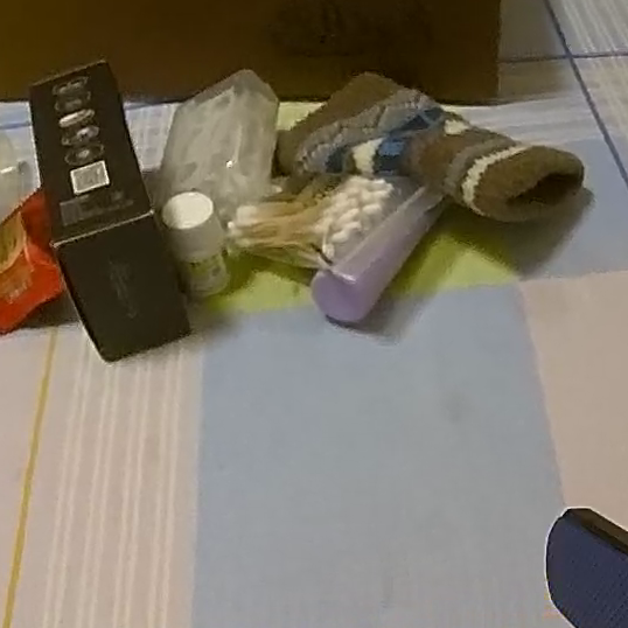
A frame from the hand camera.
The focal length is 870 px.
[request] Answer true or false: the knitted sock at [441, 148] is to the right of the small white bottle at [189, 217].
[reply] true
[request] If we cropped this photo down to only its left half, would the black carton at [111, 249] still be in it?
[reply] yes
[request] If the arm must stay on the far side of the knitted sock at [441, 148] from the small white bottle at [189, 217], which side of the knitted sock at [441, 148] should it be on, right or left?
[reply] right
